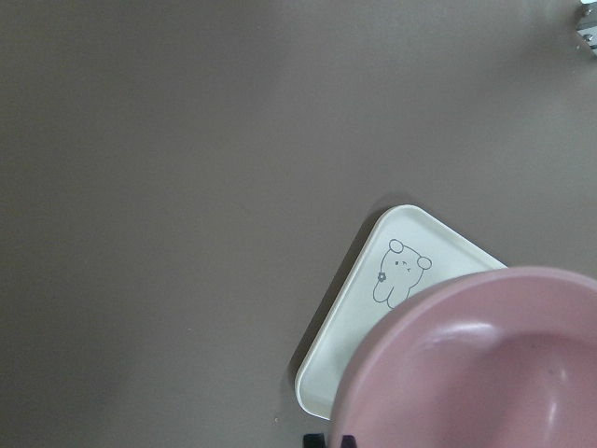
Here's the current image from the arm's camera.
camera to the point at (566,74) distance pls
[inches] Roughly is fine. Answer: 19 in.
Farther one, the point at (122,199) or the point at (420,164)? Answer: The point at (420,164).
Can you tell me which is farther away, the point at (423,86) or the point at (362,360)? Answer: The point at (423,86).
What is the depth value of the point at (284,325)? [inches] Roughly is fine. Answer: 15 in.
Based on this photo, what's the distance between the point at (362,360) and the point at (284,325)? [inches] Roughly is fine. Answer: 8 in.
Is the gap between the camera and the point at (159,329) smaller than 20 in? Answer: Yes.
